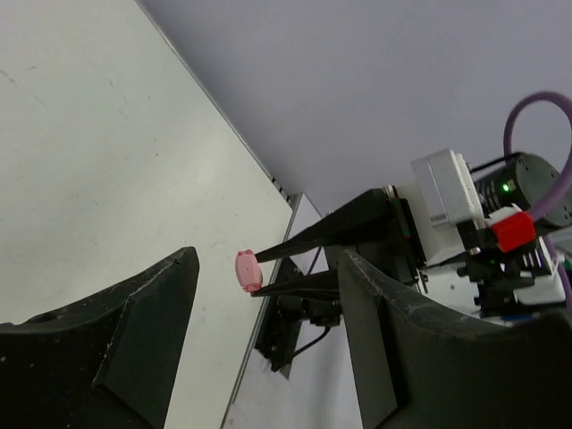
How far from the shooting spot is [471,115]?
614 millimetres

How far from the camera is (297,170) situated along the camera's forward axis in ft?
2.590

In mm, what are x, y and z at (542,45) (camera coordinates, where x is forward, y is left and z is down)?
(517, -393, -257)

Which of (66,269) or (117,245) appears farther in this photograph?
(117,245)

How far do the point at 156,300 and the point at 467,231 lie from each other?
0.166 metres

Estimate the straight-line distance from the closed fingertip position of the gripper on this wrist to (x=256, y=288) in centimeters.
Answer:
8.0

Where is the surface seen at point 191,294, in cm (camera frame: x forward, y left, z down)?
(13.9, 3.5, 3.0)

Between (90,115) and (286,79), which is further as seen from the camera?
(286,79)

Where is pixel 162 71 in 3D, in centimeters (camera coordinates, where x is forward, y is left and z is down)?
(56.5, 19.0, -23.8)

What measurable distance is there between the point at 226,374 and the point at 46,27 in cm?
51.1

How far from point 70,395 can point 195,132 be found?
0.567 meters

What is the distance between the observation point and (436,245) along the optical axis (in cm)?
22.8

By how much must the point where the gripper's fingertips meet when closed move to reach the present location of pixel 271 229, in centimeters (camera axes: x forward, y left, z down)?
(55.3, 1.1, 0.6)

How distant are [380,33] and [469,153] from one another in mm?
285

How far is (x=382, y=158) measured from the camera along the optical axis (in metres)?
0.717

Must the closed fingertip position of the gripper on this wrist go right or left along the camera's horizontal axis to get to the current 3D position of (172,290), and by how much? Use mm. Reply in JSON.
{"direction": "left", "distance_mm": 30}

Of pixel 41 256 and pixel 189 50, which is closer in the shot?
pixel 41 256

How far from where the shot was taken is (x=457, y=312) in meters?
0.082

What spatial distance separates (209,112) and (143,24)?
0.556 feet

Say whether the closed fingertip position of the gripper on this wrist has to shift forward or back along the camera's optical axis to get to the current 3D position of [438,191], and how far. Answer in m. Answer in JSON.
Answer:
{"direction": "forward", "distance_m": 0.044}

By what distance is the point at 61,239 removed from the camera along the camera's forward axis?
373mm

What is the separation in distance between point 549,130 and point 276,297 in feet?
1.829

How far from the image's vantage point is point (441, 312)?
0.263 ft

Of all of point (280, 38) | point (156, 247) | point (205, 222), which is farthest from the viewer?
point (280, 38)

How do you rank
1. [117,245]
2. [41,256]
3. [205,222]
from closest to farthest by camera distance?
[41,256] → [117,245] → [205,222]

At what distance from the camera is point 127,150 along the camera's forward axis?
47.1 cm

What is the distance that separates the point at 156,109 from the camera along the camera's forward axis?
0.535m
